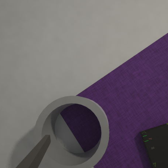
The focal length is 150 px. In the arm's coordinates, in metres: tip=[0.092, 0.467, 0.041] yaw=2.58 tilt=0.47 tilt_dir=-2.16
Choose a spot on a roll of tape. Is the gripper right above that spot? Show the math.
Roll of tape: pixel (56, 151)
Spot straight below the gripper: (108, 120)
Gap right in the image ≈ -0.072 m
Gap up in the image ≈ -0.040 m
Image right, in the arm's axes = (cos(yaw), sin(yaw)) = (cos(2.58), sin(2.58)) = (-0.846, 0.533)
Image up, in the arm's axes = (-sin(yaw), cos(yaw)) = (-0.533, -0.846)
Move = gap right × image right + gap up × image up = -0.072 × (-0.846, 0.533) + (-0.040) × (-0.533, -0.846) = (0.082, -0.005) m
New position = tip + move = (0.092, 0.467) + (0.082, -0.005) = (0.174, 0.462) m
Distance to move = √(0.082² + (-0.005)²) = 0.082 m
Lined up (within 0.02 m)? 0.082 ≥ 0.02, so no
